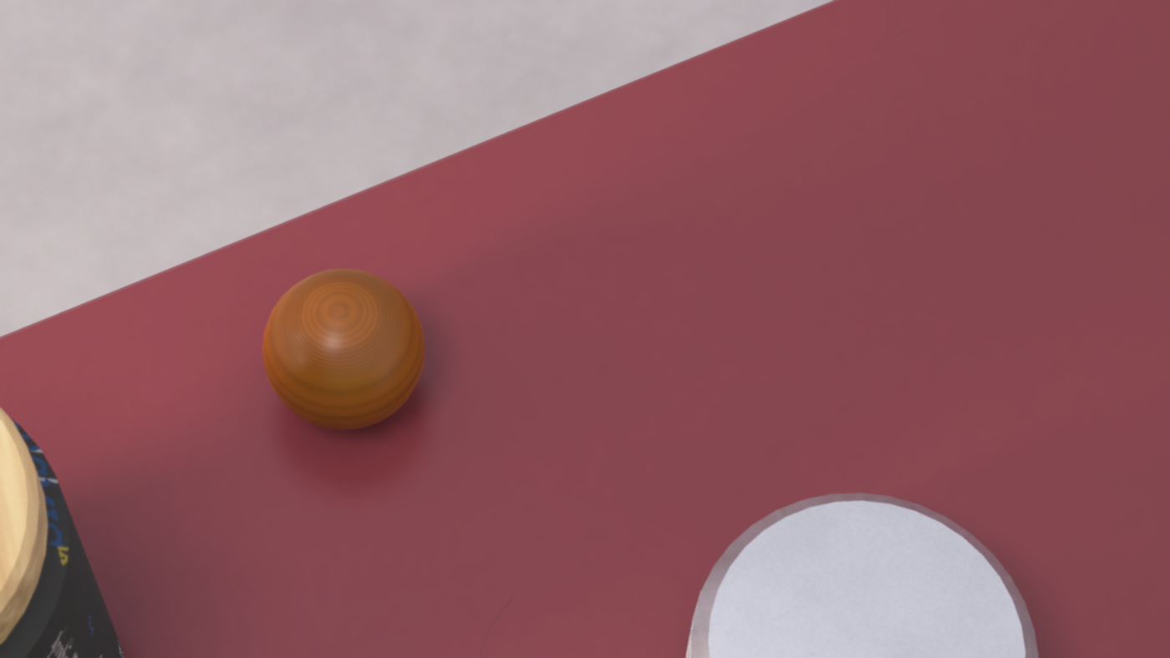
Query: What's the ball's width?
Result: Roughly 4.1 centimetres.
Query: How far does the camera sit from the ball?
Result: 62.1 centimetres.
